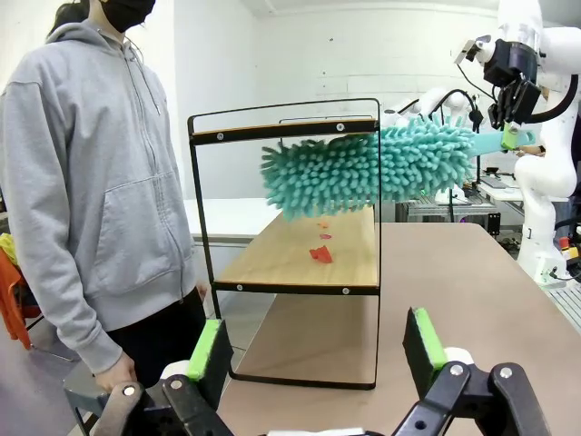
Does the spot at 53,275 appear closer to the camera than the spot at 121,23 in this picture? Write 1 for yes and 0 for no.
1
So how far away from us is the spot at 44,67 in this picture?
0.387 m
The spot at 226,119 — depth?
2.533 m
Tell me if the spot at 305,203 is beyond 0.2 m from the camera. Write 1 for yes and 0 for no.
1
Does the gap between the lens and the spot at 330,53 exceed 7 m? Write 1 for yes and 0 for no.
0
